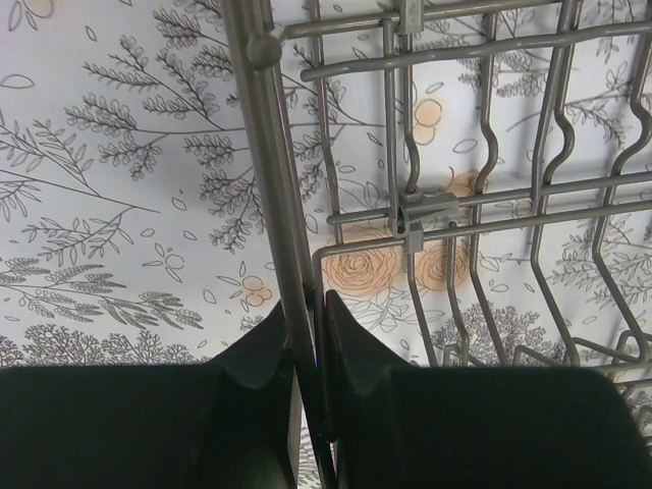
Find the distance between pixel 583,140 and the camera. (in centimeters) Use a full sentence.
Along the camera's viewing axis, pixel 583,140 is 15.9 centimeters out.
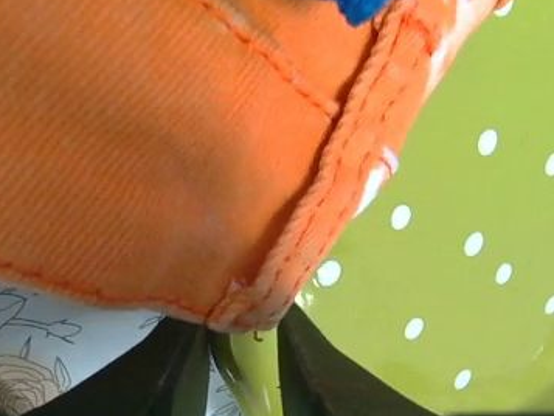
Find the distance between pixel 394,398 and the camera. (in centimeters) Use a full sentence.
Along the camera's viewing axis, pixel 394,398 is 8.6 centimeters out.
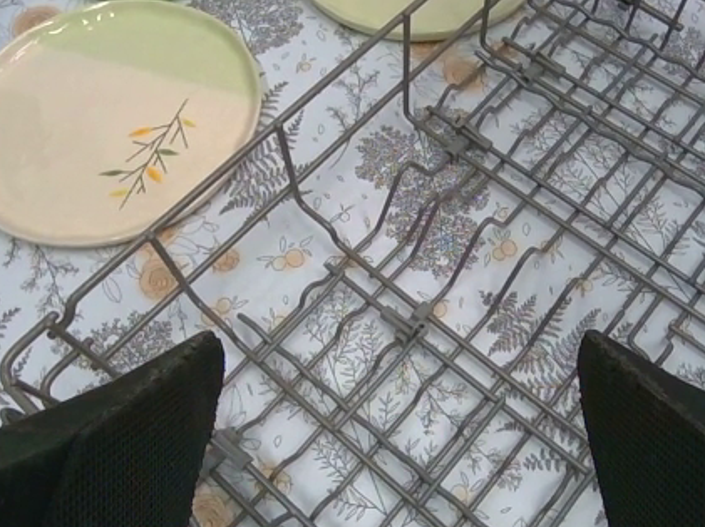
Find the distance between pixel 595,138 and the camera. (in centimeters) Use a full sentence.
Along the camera's viewing axis, pixel 595,138 is 42.9 centimeters out.
